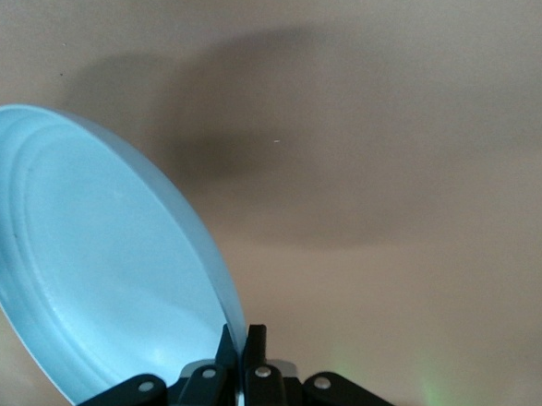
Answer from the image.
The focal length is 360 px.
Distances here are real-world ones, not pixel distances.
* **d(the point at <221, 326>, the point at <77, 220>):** 3.8 inches
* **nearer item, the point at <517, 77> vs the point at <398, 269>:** The point at <517, 77>
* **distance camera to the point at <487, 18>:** 9.1 inches
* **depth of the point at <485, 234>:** 13.2 inches
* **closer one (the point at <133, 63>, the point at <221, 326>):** The point at <221, 326>
